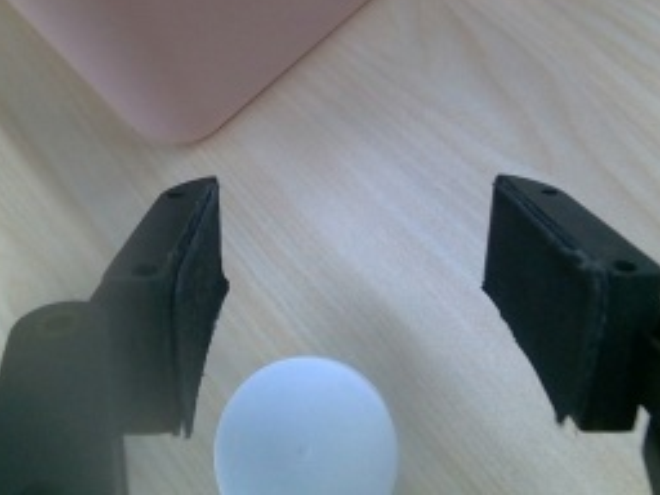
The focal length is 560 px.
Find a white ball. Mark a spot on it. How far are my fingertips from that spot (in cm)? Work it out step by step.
Where the fingertips would meet: at (350, 217), depth ≈ 11.2 cm
White ball: at (305, 434), depth ≈ 12.4 cm
Ahead = object depth − fingertip depth = 12.4 − 11.2 = 1.2 cm
Right of the fingertips ≈ -0.9 cm
Down from the fingertips ≈ 4.9 cm
Distance = √(ahead² + right² + down²) = √(1.2² + (-0.9)² + 4.9²) = 5.1 cm
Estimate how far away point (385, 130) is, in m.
0.202
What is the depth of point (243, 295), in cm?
18.8
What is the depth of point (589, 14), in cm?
20.9
